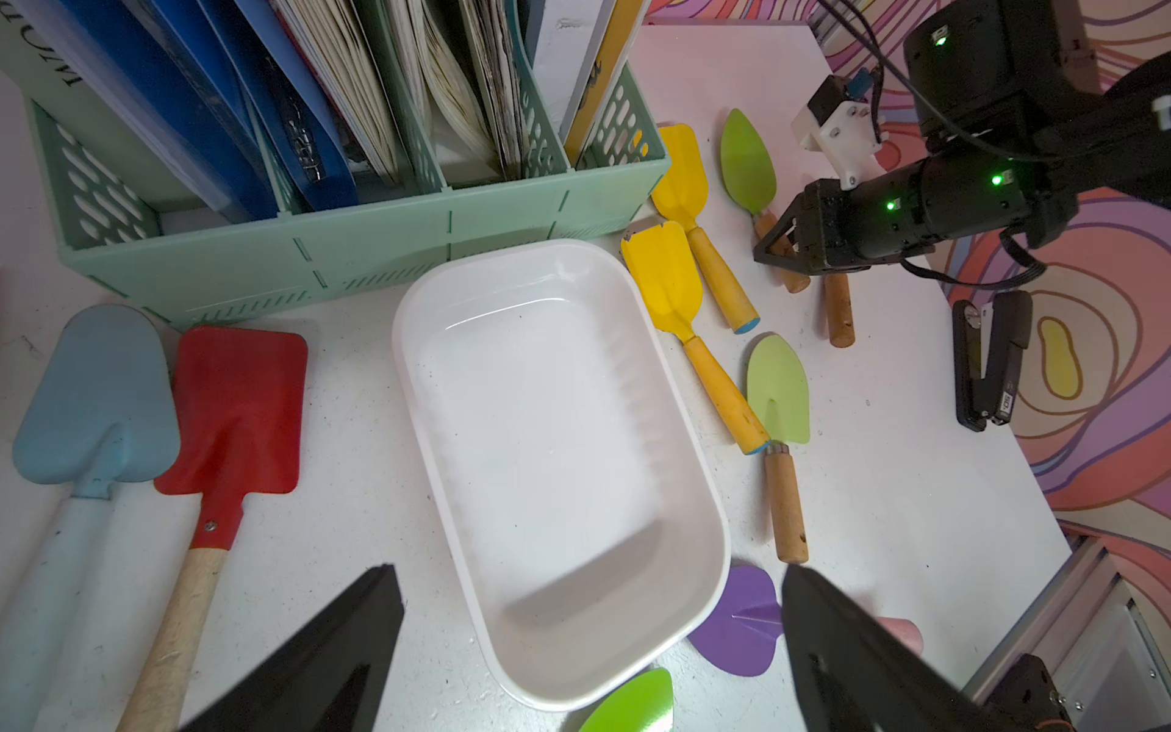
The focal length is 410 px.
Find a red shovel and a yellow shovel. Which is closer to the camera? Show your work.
Red shovel: pixel (238, 369), depth ~ 24.7 cm
Yellow shovel: pixel (656, 255), depth ~ 37.0 cm
Depths: 24.7 < 37.0
Answer: red shovel
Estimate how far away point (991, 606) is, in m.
0.415
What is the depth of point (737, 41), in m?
0.512
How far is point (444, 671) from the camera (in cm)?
25.1
